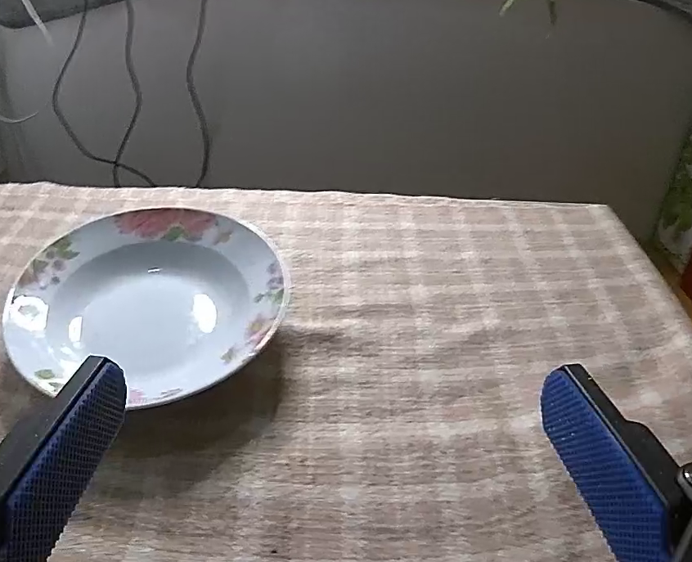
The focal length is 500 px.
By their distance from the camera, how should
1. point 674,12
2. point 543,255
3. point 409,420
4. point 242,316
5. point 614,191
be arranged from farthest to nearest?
point 614,191 > point 674,12 > point 543,255 > point 242,316 > point 409,420

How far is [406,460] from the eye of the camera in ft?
0.799

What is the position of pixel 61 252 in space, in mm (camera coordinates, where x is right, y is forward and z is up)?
(-195, 308, 15)

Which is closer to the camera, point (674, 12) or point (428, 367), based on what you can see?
point (428, 367)

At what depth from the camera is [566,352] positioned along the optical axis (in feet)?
1.003

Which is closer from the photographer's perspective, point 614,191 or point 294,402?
point 294,402

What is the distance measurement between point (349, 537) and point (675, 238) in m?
0.853

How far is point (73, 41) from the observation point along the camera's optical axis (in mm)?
578

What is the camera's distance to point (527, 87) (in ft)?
2.179

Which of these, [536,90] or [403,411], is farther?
[536,90]

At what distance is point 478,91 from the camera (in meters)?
0.668

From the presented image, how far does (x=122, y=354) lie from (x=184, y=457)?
3.22 inches

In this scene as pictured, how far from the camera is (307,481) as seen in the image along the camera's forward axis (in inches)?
9.11

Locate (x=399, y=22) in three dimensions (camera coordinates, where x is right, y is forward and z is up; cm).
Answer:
(7.4, 60.2, 33.9)

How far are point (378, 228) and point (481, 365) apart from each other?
15.5cm

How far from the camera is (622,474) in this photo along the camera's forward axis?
7.4 centimetres

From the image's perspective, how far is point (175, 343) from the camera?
291mm

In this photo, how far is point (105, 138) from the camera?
677mm

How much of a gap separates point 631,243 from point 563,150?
0.383 metres

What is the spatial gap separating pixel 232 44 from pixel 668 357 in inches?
24.20

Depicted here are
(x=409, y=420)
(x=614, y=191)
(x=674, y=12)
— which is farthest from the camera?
(x=614, y=191)

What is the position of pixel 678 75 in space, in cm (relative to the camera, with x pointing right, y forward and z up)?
(55.3, 64.5, 31.7)

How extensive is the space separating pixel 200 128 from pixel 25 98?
11.80 inches
